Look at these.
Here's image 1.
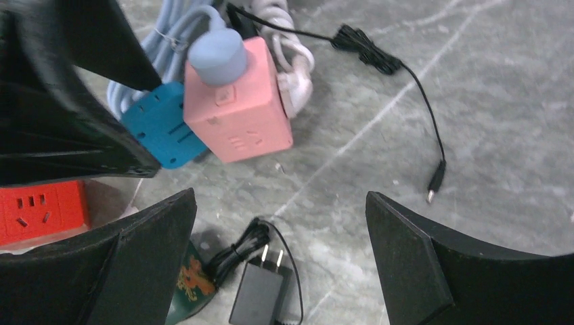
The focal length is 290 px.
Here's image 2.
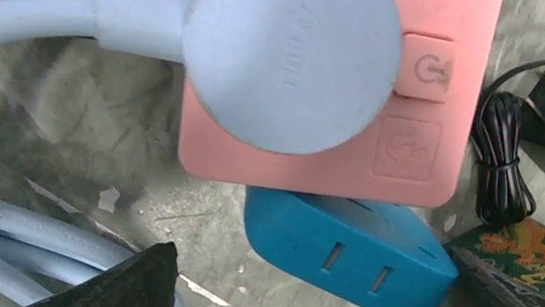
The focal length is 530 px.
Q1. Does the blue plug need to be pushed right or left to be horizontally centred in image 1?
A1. right

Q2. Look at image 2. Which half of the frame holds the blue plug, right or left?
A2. right

